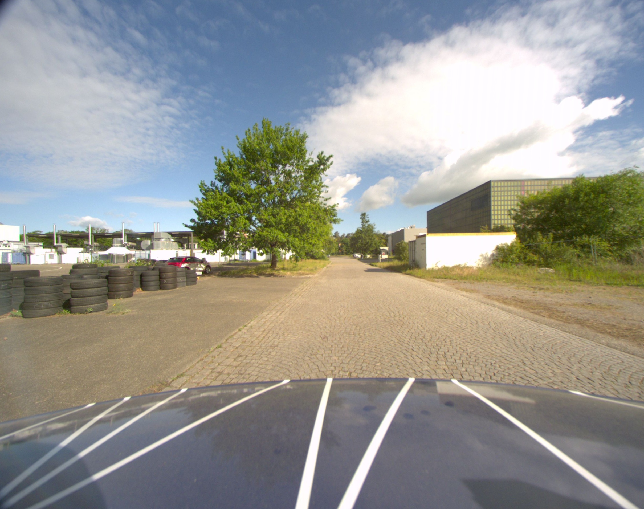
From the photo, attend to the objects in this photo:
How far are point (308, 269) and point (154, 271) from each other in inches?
455

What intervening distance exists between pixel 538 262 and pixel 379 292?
492 inches

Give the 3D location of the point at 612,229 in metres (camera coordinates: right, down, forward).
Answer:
(18.63, -1.62, 14.90)

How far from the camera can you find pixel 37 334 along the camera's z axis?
5.16m

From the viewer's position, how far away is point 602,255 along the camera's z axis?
49.2 feet

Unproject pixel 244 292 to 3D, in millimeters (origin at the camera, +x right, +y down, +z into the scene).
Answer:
(-3335, 1667, 10612)

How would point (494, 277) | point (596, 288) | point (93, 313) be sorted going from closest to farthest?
point (93, 313)
point (596, 288)
point (494, 277)

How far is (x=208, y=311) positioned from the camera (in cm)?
707

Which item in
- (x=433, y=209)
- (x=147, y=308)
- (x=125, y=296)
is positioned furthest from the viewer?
(x=433, y=209)

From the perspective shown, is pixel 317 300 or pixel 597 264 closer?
pixel 317 300

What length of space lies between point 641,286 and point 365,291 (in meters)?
10.7

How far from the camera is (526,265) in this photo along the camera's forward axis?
49.0 feet

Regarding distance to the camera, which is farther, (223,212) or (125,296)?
(223,212)

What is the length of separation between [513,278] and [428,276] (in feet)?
13.3

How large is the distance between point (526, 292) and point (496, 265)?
24.5 ft

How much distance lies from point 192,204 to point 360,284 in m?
11.3

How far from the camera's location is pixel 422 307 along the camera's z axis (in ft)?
22.9

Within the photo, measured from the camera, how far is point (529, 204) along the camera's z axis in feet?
66.7

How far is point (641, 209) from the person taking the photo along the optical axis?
1486cm

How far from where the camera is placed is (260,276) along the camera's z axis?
678 inches

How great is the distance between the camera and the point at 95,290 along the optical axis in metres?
6.36

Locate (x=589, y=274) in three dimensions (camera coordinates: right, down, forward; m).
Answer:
(12.43, 0.95, 10.81)

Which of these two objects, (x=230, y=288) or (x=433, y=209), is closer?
(x=230, y=288)
